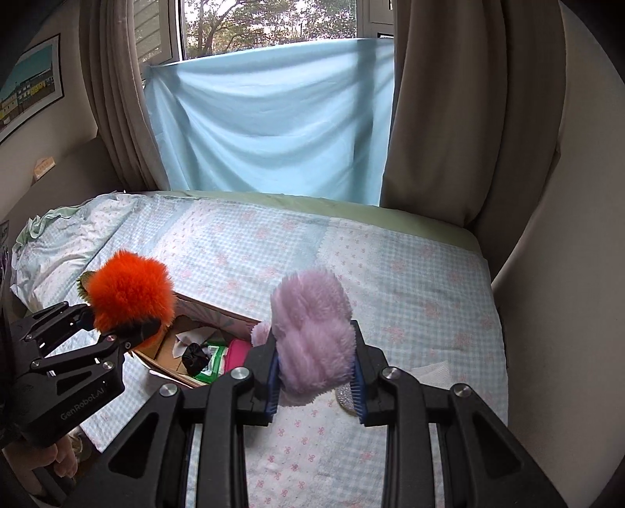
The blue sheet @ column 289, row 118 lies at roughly 34 in from the camera.
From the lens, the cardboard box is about 20 in away.
